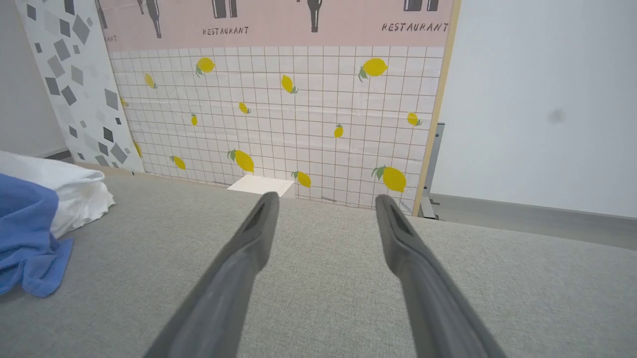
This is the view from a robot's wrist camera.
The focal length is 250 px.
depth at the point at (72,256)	0.272 m
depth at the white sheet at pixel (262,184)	0.947 m
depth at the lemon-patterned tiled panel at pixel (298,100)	0.833 m
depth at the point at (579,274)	0.260 m
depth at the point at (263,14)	0.747 m
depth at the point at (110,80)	1.009 m
